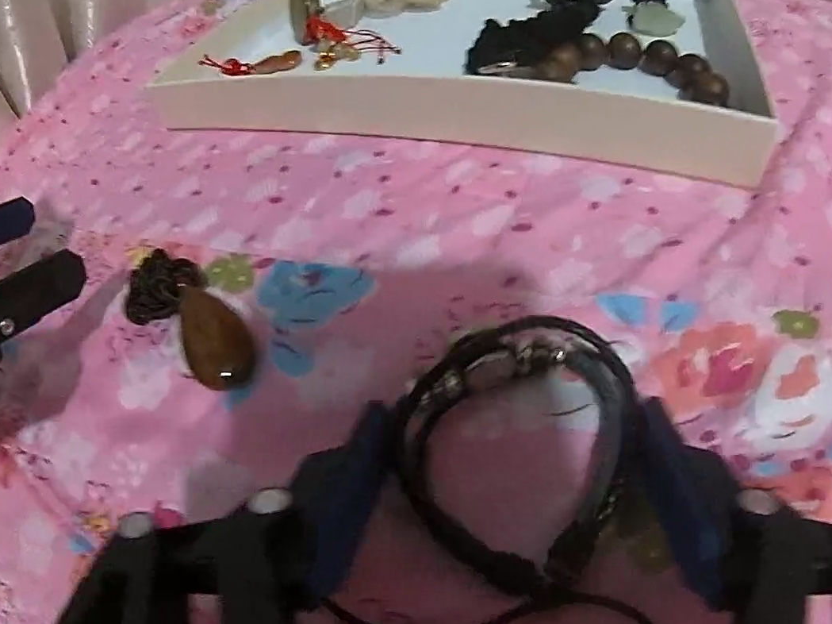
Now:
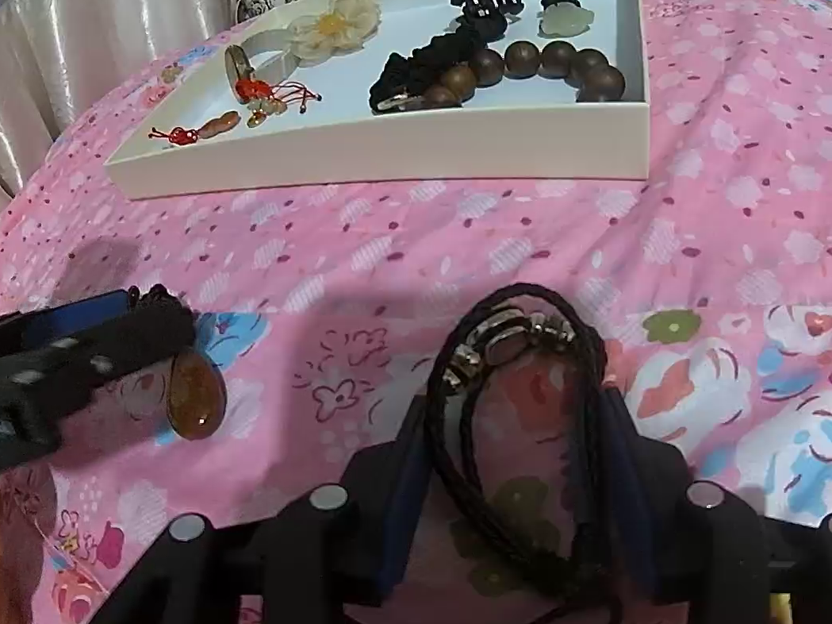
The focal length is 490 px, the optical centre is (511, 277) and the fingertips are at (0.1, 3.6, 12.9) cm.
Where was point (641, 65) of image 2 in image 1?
[758, 81]
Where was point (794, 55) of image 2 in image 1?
out of view
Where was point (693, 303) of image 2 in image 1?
[809, 307]
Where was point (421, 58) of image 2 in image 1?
[529, 29]
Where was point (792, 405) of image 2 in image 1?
out of view
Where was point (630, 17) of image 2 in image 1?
[721, 29]
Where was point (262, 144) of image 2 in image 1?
[350, 87]
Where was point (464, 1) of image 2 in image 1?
out of view
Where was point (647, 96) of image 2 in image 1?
[773, 112]
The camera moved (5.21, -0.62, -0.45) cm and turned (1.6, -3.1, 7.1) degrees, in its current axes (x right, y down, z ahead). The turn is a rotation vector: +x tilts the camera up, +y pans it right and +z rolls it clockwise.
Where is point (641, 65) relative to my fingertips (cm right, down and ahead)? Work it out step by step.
In image 1: (758, 81)
Lens distortion: too large to triangulate
Depth ≈ 17.8 cm
Right of the camera ≈ 5.2 cm
Down from the camera ≈ -8.5 cm
Offset = (right, down, depth) − fingertips = (5.2, -8.5, 17.8) − (0.1, 3.6, 12.9) = (5.1, -12.1, 4.9) cm
Between the fingers? no
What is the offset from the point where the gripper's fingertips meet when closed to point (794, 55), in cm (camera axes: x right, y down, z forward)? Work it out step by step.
In image 1: out of view, so can't triangulate
Depth ≈ 21.8 cm
Right of the camera ≈ 15.6 cm
Down from the camera ≈ -12.3 cm
Offset = (right, down, depth) − fingertips = (15.6, -12.3, 21.8) − (0.1, 3.6, 12.9) = (15.5, -15.9, 8.9) cm
Between the fingers? no
